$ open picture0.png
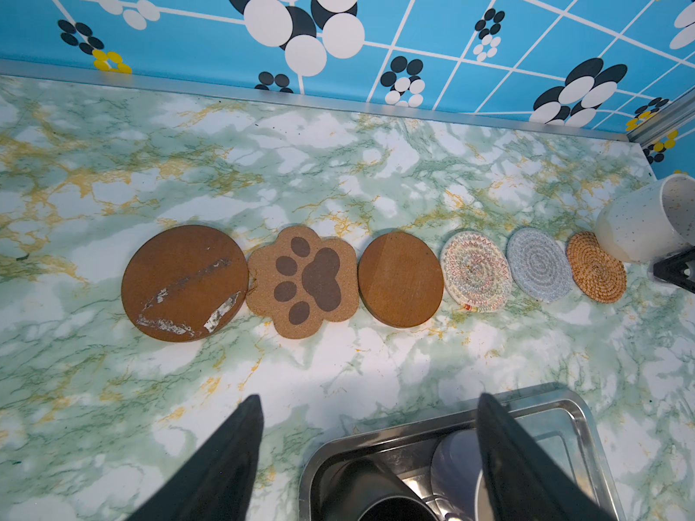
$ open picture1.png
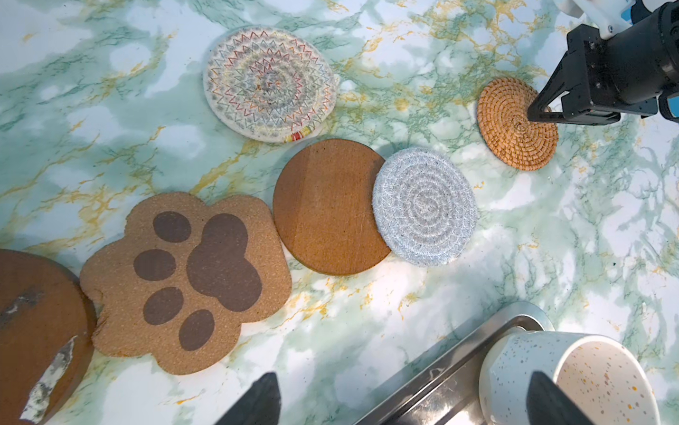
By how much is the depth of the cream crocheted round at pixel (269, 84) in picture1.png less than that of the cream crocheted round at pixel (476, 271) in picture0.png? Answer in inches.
3.5 in
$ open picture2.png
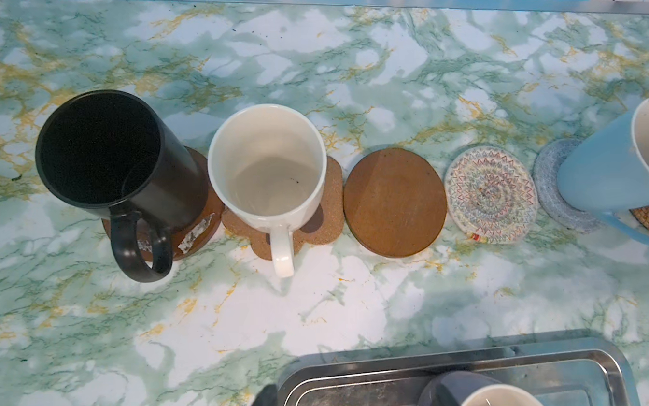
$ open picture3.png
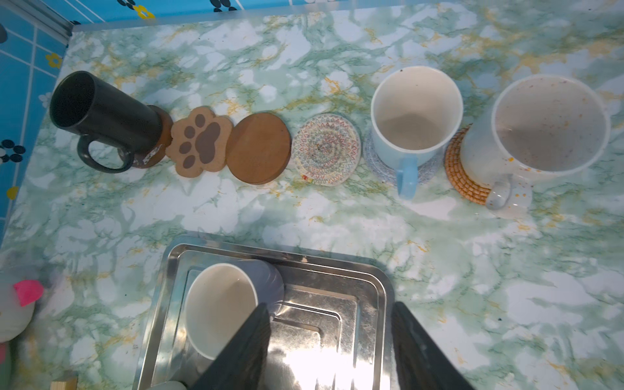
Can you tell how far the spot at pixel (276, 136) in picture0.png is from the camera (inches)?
15.2 in
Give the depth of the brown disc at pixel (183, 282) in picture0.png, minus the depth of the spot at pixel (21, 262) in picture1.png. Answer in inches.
2.7 in
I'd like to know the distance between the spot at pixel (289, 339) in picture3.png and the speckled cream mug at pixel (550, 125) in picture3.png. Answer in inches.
15.3 in
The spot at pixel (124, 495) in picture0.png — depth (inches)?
10.1 in
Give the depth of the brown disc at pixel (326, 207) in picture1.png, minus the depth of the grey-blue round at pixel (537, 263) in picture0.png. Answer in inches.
-5.4 in
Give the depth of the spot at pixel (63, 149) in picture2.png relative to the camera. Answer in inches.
9.7 in
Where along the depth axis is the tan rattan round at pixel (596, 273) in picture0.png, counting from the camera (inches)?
17.0 in
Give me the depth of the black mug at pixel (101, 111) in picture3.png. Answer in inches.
11.8 in
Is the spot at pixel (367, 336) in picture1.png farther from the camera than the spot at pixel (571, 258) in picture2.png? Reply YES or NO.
NO
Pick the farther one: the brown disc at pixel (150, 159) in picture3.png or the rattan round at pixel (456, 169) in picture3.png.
the brown disc
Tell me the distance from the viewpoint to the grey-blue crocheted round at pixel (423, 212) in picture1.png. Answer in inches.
10.9 in
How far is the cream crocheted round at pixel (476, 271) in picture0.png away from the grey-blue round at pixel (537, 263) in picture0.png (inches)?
4.2 in
